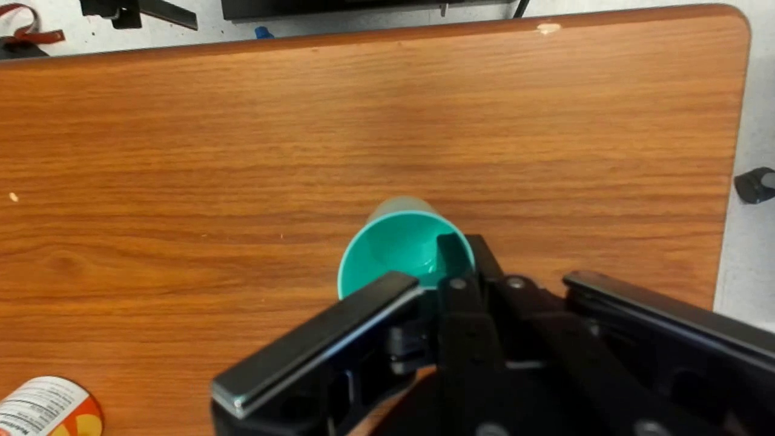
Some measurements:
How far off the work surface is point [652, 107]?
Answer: 0.0 centimeters.
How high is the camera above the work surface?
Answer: 25.4 centimeters.
